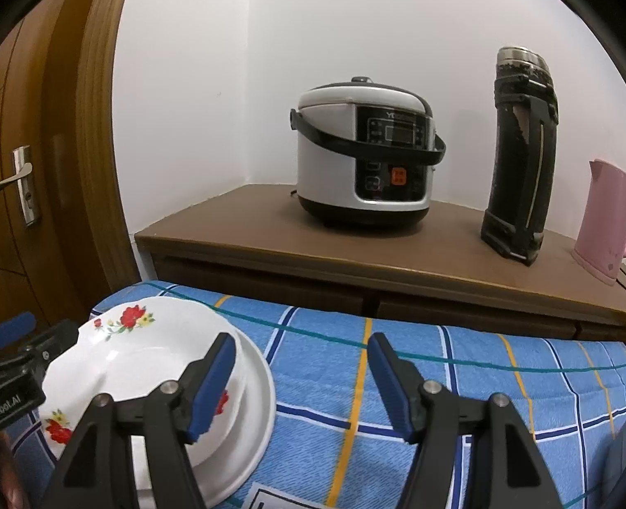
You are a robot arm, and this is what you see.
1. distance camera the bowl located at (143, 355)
174 mm.
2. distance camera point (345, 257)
270 mm.
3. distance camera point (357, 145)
267 mm.
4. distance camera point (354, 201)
299 mm.
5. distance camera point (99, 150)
234 mm.
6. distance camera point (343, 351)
202 mm.
